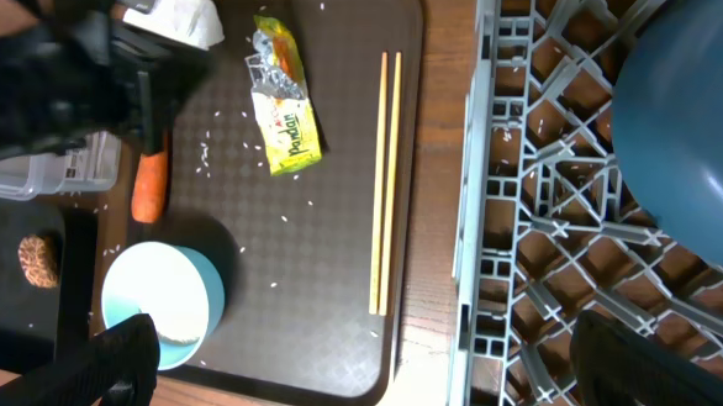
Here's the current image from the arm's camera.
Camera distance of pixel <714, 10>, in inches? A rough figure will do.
9 in, roughly.
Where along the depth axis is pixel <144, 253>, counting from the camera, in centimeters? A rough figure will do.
Around 39 cm.
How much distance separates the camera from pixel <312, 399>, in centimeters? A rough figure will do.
I'd estimate 39 cm.
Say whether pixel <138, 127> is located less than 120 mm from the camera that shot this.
no
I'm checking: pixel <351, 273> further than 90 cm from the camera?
no
